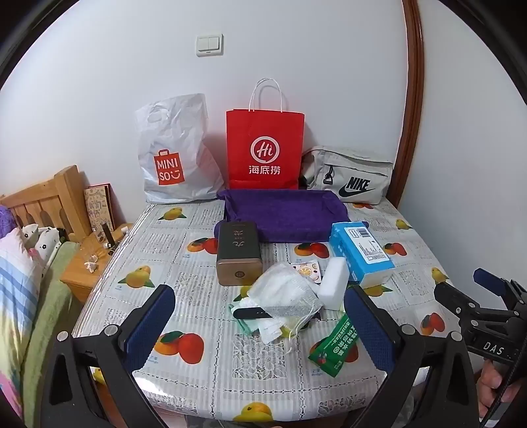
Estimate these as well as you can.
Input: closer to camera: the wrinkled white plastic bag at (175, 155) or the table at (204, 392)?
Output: table
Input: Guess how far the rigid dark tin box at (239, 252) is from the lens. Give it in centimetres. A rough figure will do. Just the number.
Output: 35
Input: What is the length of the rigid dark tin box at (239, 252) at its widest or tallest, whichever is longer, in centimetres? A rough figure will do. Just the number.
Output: 13
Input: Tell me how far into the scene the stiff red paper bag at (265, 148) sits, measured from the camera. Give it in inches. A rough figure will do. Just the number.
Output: 22
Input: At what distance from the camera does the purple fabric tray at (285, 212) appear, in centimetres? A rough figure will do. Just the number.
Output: 57
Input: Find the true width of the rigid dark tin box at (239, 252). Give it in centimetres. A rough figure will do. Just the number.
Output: 8
